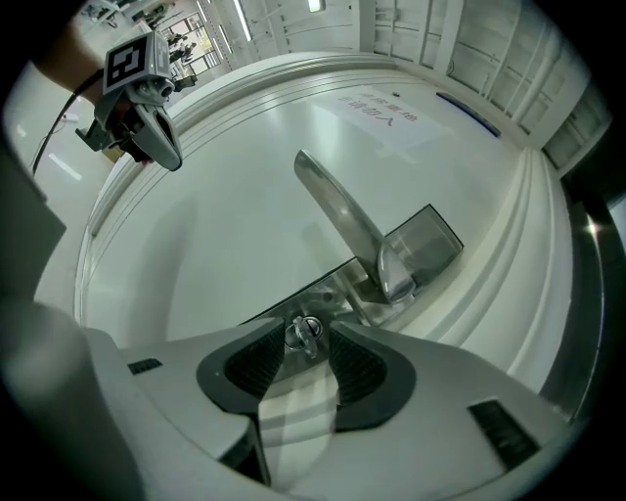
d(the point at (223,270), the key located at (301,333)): 12.0 cm.
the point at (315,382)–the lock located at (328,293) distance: 8.5 cm.
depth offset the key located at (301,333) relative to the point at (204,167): -12.1 cm.
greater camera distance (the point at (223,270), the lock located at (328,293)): The point at (223,270).
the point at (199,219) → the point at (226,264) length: 10.3 cm.
